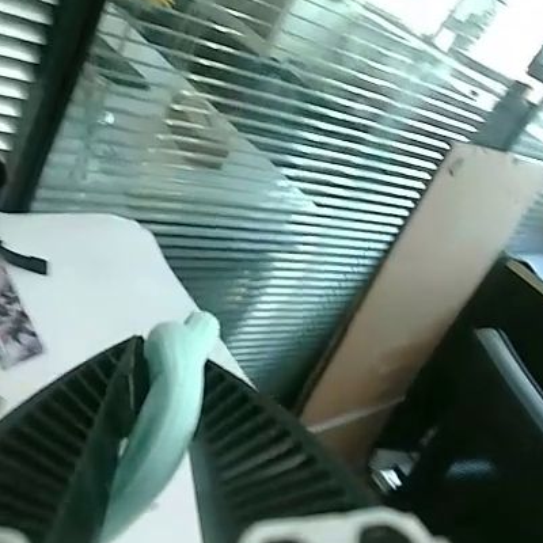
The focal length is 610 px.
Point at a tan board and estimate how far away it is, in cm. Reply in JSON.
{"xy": [481, 192], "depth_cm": 114.2}
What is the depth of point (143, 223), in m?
0.908
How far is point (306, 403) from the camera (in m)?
1.265
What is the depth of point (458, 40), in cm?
92.6
